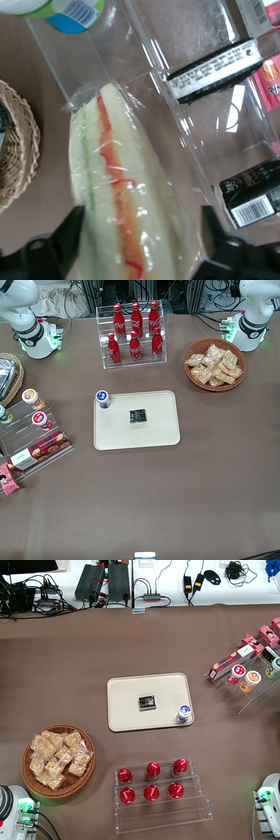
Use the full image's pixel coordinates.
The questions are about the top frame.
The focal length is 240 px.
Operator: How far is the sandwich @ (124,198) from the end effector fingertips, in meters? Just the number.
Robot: 0.027
